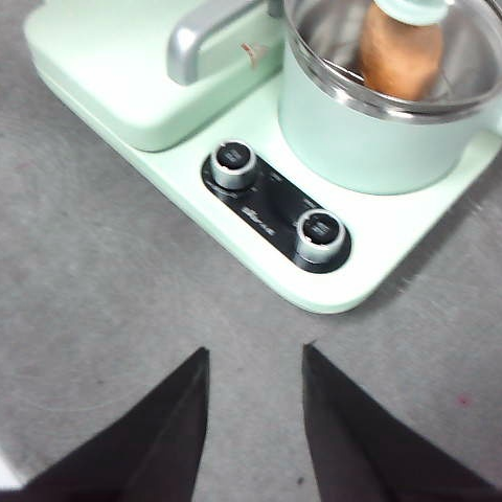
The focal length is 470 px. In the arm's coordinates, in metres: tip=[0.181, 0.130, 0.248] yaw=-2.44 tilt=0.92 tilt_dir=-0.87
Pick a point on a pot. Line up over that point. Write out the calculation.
Pot: pixel (367, 140)
Going straight down, the gripper lands at: (250, 473)
Error right in the picture: about 0.074 m
Error up in the picture: about 0.186 m
Picture right, in the arm's axes = (cos(yaw), sin(yaw)) = (cos(-2.44), sin(-2.44)) = (-0.764, -0.645)
Picture up, in the arm's axes = (-sin(yaw), cos(yaw)) = (0.645, -0.764)
Move = error right * picture right + error up * picture up = 0.074 * (-0.764, -0.645) + 0.186 * (0.645, -0.764) = (0.063, -0.190) m
Target = tip + move = (0.181, 0.130) + (0.063, -0.190) = (0.244, -0.060) m
Distance to move = sqrt(0.063^2 + (-0.190)^2) = 0.200 m
Already lined up (within 0.02 m)? 0.200 >= 0.02, so no
